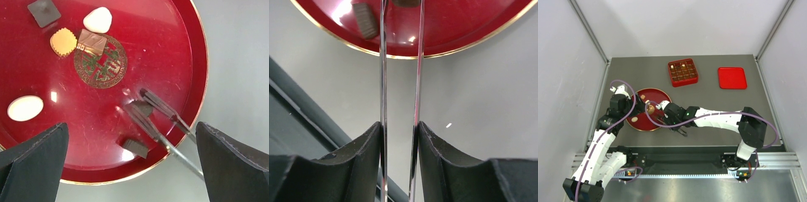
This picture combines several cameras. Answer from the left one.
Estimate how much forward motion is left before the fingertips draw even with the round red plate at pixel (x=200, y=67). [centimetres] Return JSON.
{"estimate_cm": 17.6}
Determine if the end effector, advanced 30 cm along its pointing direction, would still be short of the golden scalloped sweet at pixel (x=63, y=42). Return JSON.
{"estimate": false}
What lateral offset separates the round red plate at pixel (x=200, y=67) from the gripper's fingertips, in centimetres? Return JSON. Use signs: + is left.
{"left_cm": -9.9}
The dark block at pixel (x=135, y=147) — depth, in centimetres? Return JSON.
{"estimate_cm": 30.4}
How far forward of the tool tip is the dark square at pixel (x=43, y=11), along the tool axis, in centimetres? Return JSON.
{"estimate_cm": 15.9}
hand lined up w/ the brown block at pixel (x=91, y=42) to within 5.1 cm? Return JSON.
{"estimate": false}
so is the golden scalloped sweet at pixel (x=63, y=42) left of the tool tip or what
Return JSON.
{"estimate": true}
